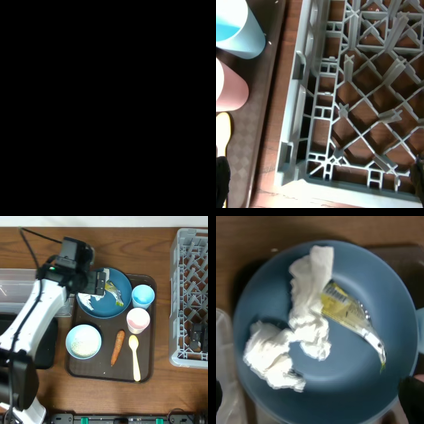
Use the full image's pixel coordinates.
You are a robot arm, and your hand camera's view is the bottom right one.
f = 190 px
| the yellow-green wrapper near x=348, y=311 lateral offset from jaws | Right by 0.044 m. |
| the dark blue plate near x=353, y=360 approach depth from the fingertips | 0.127 m. |
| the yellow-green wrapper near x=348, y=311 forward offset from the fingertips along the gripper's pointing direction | 0.121 m. |
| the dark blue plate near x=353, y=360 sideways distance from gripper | Right by 0.060 m. |
